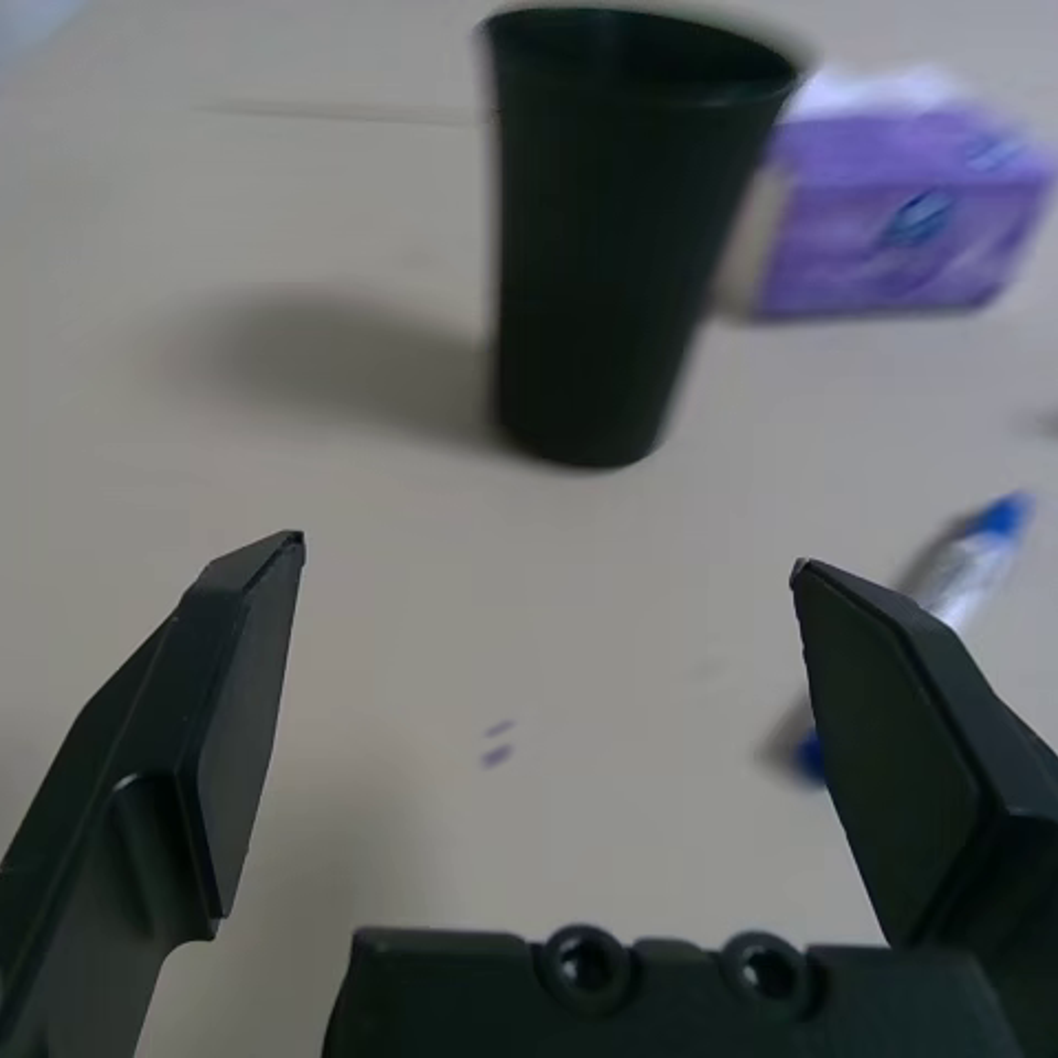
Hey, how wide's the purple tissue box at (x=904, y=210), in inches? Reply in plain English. The span of the purple tissue box at (x=904, y=210) from edge to edge is 3.0 inches.
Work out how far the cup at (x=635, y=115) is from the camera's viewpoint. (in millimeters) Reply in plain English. In this image, the depth of the cup at (x=635, y=115) is roughly 203 millimeters.
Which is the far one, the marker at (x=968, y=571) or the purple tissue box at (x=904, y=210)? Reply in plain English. Between the marker at (x=968, y=571) and the purple tissue box at (x=904, y=210), the more distant from the lens is the purple tissue box.
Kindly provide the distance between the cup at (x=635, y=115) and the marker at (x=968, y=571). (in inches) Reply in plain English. Measured point to point, the cup at (x=635, y=115) and the marker at (x=968, y=571) are 6.2 inches apart.
